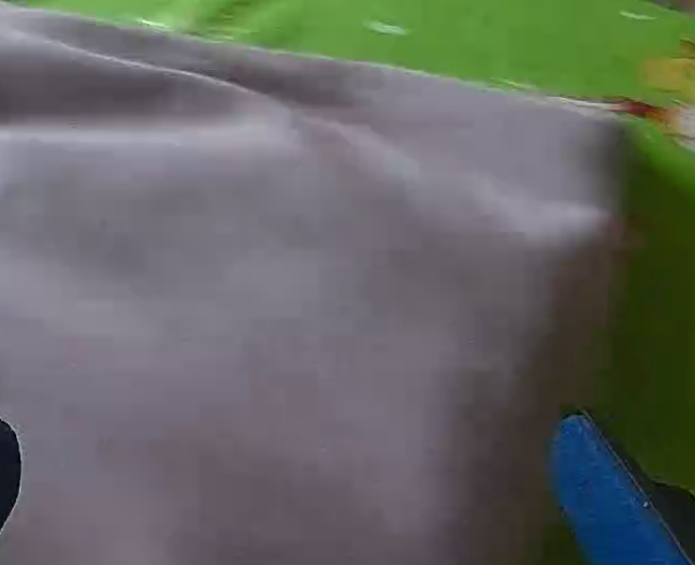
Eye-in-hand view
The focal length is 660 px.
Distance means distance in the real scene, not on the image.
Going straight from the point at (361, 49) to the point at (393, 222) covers 0.192 metres.
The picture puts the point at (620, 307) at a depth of 0.236 metres.
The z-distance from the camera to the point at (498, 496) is 0.148 metres.
